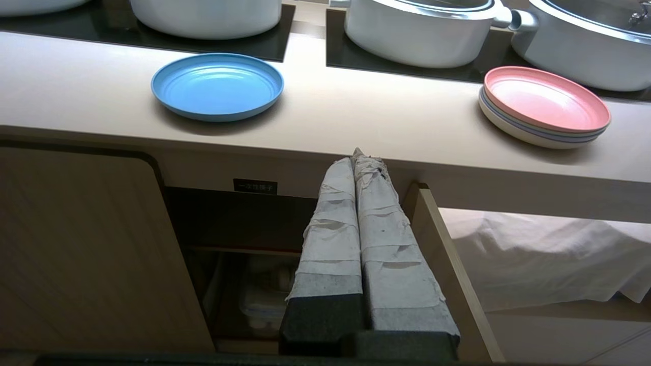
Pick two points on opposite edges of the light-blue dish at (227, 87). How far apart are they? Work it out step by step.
Physical size ≈ 19.7 cm
Endpoints: (151, 87), (283, 87)
Apparent size = 283 - 151 = 132 px
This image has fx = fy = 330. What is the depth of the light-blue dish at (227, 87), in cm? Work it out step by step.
Depth = focal length * physical size / apparent size = 330 * 19.7 / 132 = 49.2 cm
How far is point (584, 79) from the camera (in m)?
0.72
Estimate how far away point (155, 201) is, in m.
0.52
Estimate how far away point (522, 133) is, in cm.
51.6
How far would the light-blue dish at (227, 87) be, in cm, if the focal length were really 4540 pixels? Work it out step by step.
Depth = focal length * physical size / apparent size = 4540 * 19.7 / 132 = 677.6 cm
